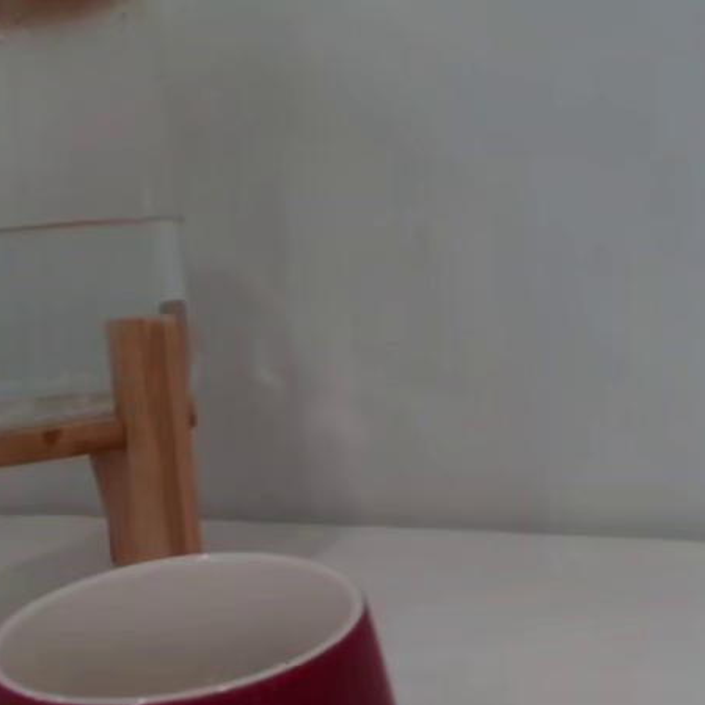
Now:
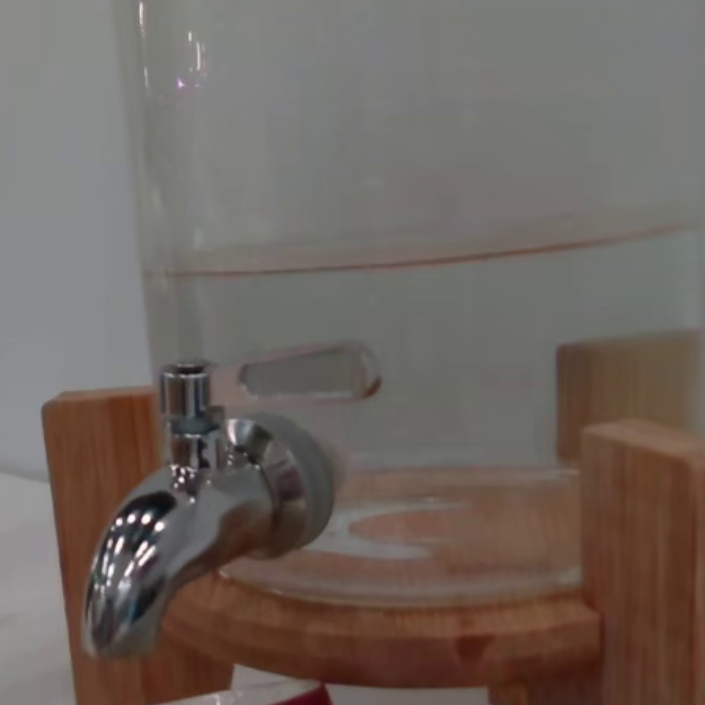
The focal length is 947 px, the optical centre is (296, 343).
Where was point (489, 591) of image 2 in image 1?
[63, 415]
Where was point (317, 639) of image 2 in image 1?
out of view
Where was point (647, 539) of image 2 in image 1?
[135, 366]
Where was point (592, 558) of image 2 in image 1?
[115, 387]
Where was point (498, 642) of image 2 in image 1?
[65, 433]
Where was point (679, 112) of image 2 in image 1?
[210, 167]
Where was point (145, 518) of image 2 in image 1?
out of view
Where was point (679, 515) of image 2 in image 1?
[145, 349]
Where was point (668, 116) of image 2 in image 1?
[204, 170]
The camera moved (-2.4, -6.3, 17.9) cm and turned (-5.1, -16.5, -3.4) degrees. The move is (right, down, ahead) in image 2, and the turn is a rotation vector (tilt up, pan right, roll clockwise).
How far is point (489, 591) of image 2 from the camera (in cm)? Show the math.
Same point in image 1: (63, 415)
Lens distortion: small
Corrected for the turn = (63, 415) rotated by (5.1, 16.5, 3.4) degrees = (339, 324)
Parallax in y = 324 - 591 = -267 px
Pixels from centre = 324 - 343 = -19 px
Depth = (focal length × move down - pixels from centre × move ahead) / parallax = (947 × (-6.3) - (-19) × 17.9) / (-267) = (-5966.1 - (-340.1)) / (-267) = -5626 / (-267) = 21.1 cm
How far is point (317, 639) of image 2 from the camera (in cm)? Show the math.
Same point in image 1: out of view, so can't triangulate
Estimated depth ≈ 20.8 cm
